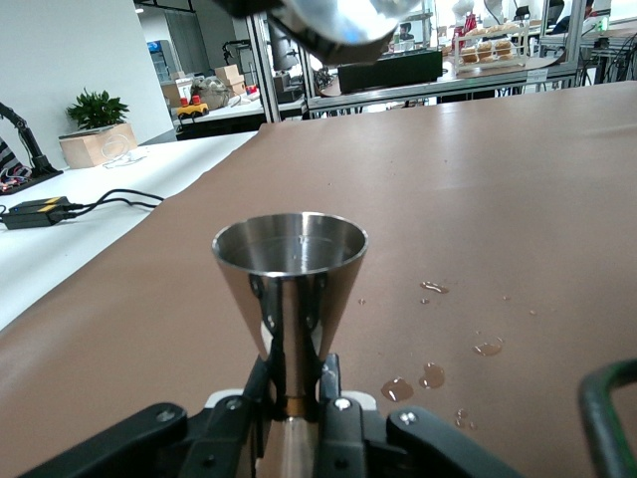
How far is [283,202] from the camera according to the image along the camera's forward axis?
0.643m

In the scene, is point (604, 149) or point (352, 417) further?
point (604, 149)

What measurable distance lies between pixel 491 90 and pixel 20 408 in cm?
197.0

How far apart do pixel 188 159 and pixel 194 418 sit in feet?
3.539

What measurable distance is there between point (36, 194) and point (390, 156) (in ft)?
3.065

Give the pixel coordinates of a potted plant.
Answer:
(97, 108)

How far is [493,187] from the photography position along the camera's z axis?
0.569 m

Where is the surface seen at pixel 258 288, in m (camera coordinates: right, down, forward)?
(-0.017, 0.012, 0.103)

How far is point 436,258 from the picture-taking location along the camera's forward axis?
41.8 cm

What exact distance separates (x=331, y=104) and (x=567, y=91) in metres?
1.033

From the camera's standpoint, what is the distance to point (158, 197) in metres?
0.751

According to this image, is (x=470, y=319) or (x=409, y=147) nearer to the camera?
(x=470, y=319)

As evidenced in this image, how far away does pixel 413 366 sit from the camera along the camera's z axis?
288mm

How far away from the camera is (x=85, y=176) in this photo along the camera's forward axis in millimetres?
1122

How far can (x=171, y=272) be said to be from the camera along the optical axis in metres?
0.481

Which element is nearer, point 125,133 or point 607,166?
point 607,166

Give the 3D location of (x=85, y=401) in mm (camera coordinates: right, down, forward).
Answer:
(-189, 127, 305)

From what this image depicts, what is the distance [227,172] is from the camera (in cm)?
87.2
